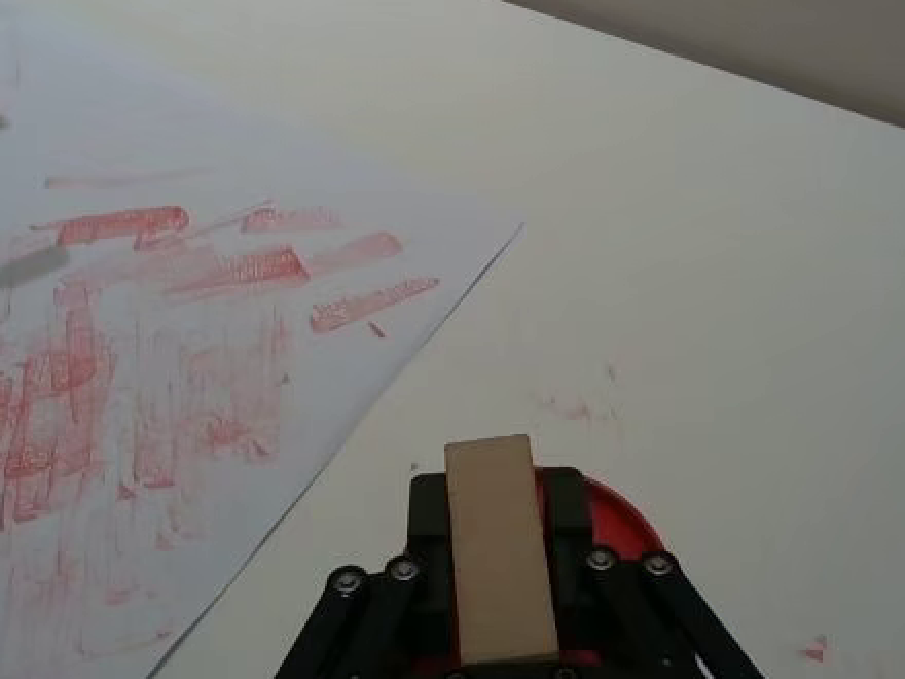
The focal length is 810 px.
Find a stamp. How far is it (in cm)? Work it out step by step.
Pixel: (502, 568)
Edge pixels: (452, 556), (544, 545)
Span in pixels = sqrt((544 - 452)^2 + (556 - 545)^2) = 93 px
Actual span ≈ 1.7 cm
Distance = focal length * actual span / span in pixels = 810 * 1.7 / 93 = 14.8 cm
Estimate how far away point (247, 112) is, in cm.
32.0
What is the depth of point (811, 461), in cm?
23.1
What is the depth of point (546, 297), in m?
0.267
